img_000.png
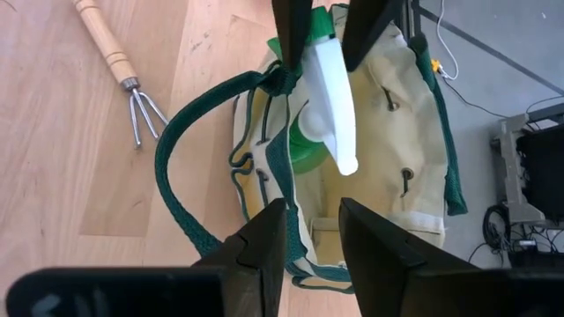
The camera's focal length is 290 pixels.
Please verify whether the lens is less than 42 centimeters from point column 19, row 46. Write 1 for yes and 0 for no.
1
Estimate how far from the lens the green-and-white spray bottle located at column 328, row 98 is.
14.6 centimeters
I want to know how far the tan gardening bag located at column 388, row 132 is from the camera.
23.5 centimeters
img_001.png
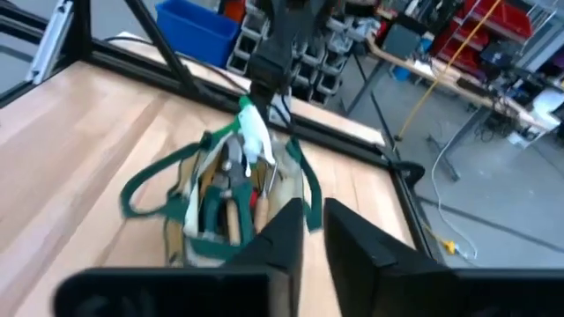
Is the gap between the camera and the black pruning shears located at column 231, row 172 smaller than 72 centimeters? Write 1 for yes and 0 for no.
1
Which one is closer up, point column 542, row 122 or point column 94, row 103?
point column 94, row 103
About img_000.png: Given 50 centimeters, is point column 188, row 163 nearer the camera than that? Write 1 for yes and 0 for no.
1
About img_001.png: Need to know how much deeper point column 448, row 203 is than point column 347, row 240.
219.1 centimeters
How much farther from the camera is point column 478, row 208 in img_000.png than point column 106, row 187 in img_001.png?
146.0 centimeters
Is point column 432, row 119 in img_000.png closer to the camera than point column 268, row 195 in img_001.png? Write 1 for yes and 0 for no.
1
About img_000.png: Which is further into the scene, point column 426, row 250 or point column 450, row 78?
point column 450, row 78
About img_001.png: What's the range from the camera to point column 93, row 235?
33.6 centimeters
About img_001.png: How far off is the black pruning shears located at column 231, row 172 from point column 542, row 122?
295.2 centimeters
